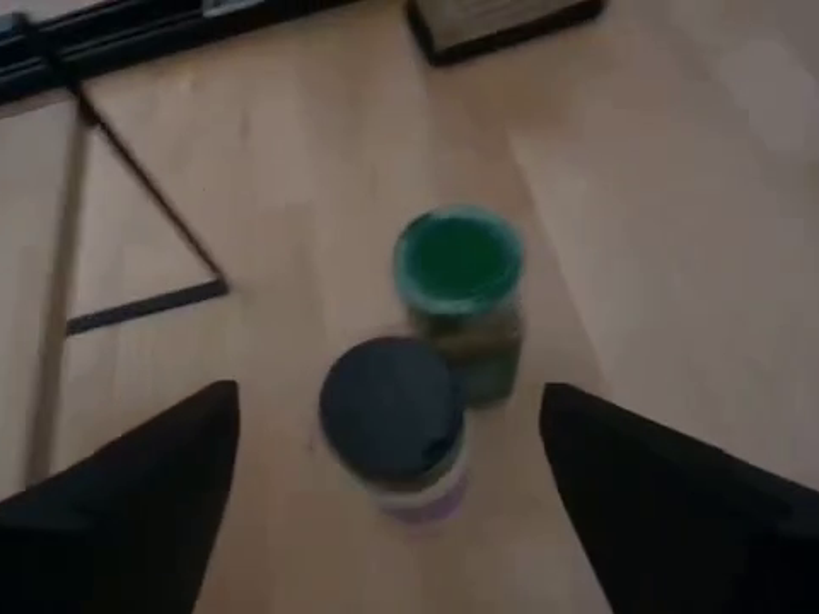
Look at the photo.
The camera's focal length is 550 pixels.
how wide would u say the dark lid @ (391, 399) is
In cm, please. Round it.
4 cm
